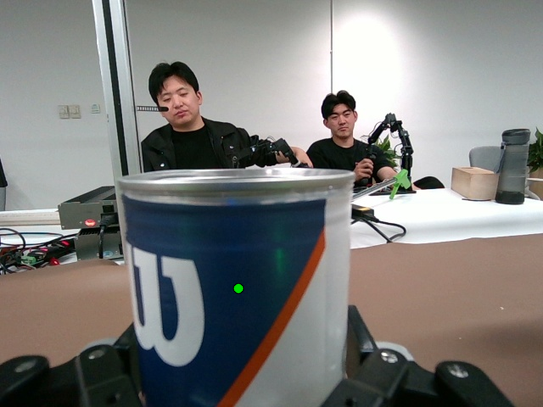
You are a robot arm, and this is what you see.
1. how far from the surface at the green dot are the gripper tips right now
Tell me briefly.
The surface at the green dot lies roughly 3.3 in from the fingertips.
